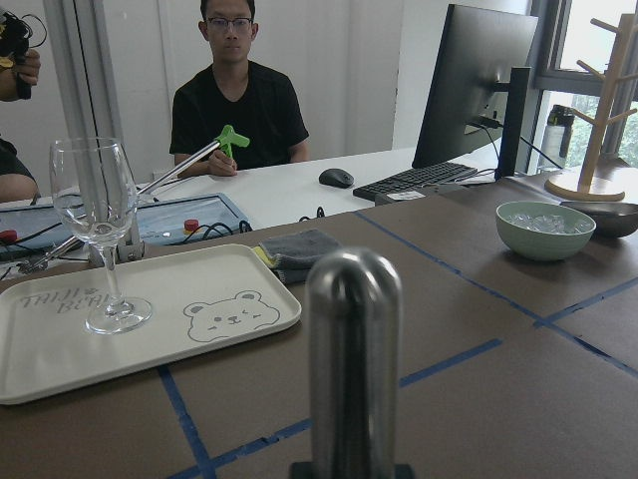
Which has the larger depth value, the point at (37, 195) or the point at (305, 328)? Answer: point at (37, 195)
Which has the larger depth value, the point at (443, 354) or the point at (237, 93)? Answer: point at (237, 93)
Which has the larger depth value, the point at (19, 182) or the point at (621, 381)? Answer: point at (19, 182)
